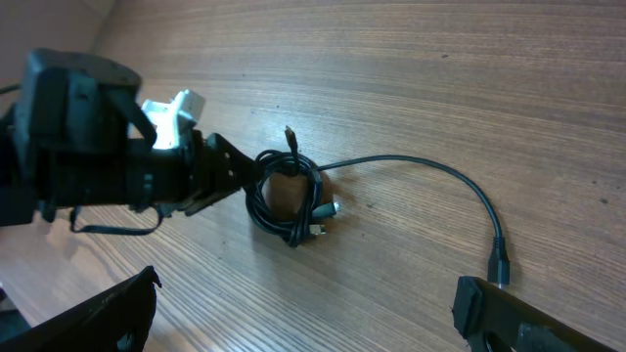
- axial distance tip to the plug at (499, 267): 15.1 cm.
- the plug at (499, 267) left-right relation to gripper: Right.
